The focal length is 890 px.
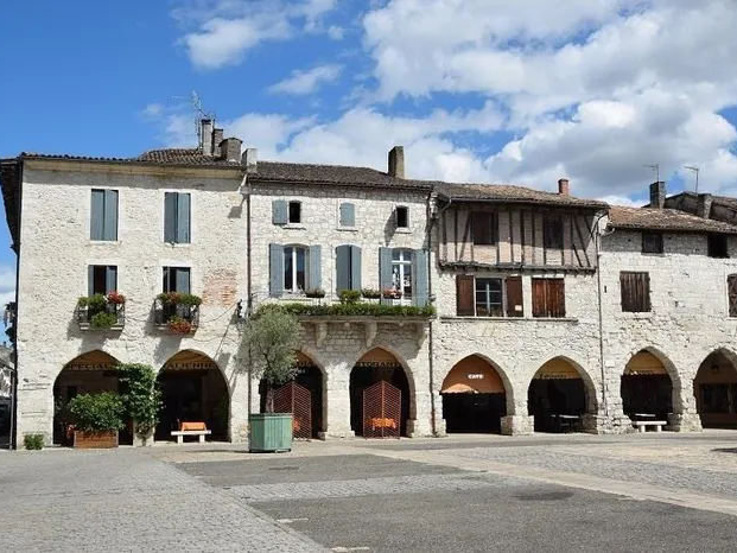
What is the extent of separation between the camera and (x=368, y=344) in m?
31.0

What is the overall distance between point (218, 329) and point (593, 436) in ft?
44.7

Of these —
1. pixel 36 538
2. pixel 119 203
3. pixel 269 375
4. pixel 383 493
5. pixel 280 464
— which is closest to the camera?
pixel 36 538

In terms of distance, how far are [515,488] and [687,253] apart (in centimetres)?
2433

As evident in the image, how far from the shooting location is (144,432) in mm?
28785

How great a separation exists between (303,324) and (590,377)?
11338 millimetres

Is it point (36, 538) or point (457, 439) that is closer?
point (36, 538)

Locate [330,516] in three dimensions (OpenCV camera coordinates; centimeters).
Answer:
(-47, 296, 1102)

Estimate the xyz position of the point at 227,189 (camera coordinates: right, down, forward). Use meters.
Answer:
(-4.78, -2.95, 30.34)

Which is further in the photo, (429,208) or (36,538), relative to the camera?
(429,208)

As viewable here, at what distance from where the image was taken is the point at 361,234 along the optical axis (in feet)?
103

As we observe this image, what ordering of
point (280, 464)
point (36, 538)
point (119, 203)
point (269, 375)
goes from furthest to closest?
point (119, 203)
point (269, 375)
point (280, 464)
point (36, 538)

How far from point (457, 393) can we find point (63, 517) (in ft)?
80.2

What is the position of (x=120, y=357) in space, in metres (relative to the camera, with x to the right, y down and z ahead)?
(-7.95, 2.61, 28.77)

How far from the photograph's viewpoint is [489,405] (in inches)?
1450

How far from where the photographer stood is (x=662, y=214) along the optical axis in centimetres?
3747

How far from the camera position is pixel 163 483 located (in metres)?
15.7

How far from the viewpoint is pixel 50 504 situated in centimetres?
1292

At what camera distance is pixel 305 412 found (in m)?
30.5

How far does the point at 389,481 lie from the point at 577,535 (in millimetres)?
6180

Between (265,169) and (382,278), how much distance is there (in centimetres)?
589

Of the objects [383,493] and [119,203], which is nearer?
[383,493]

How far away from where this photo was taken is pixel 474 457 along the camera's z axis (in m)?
20.4
